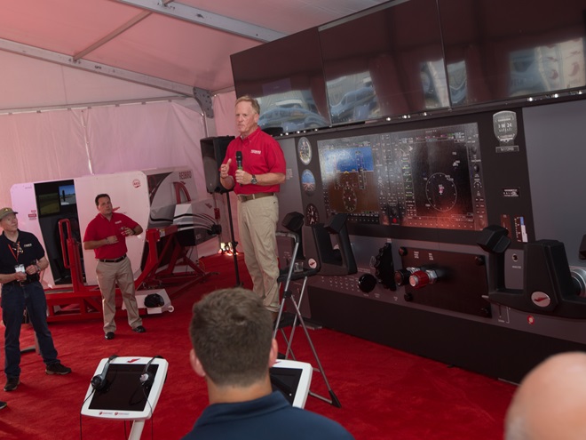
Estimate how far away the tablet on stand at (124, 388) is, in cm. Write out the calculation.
Opposite edges: (88, 387), (163, 387)
Actual size: about 33.5 cm
Size in the image = 163 - 88 = 75 px
Focal length: about 670 px
Depth = focal length * actual size / size in the image = 670 * 33.5 / 75 = 299.3 cm
